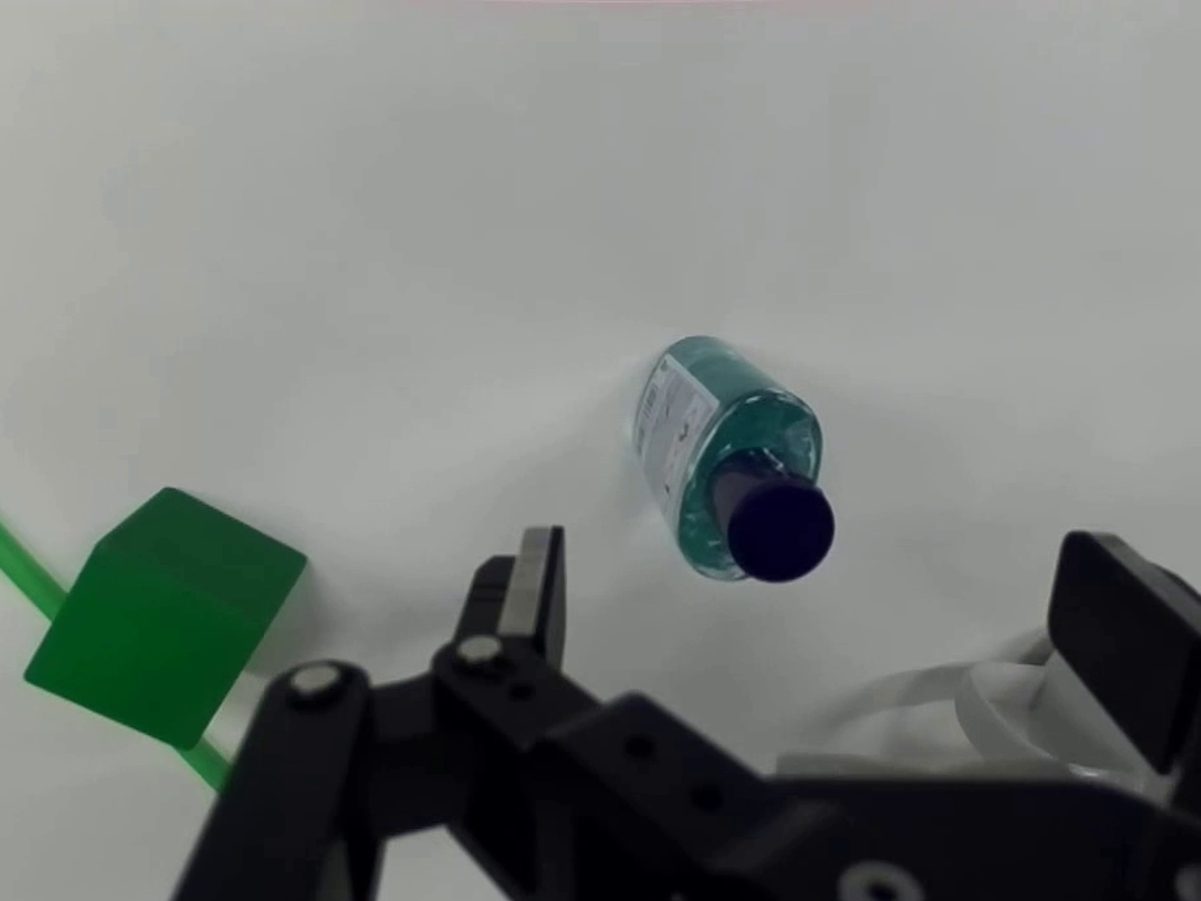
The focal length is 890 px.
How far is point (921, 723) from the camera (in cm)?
34.6
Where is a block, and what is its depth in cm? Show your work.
Pixel: (184, 583)
Opposite edges: (110, 717), (224, 513)
Span in the image = sqrt((224 - 110)**2 + (717 - 513)**2) = 234 px
Physical span ~ 6.7 cm
Depth = focal length * physical span / span in the image = 890 * 6.7 / 234 = 25.5 cm
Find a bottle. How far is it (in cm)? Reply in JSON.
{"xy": [724, 429], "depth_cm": 20.8}
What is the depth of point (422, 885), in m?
0.342
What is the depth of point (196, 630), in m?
0.250
